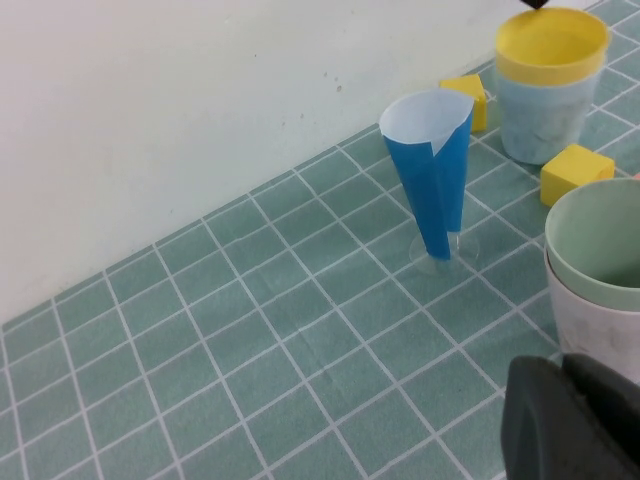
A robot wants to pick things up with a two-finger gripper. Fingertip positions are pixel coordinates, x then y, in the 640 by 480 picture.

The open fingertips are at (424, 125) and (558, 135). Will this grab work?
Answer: No

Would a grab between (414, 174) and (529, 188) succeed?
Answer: No

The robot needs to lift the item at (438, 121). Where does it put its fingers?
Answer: [[370, 161], [496, 138]]

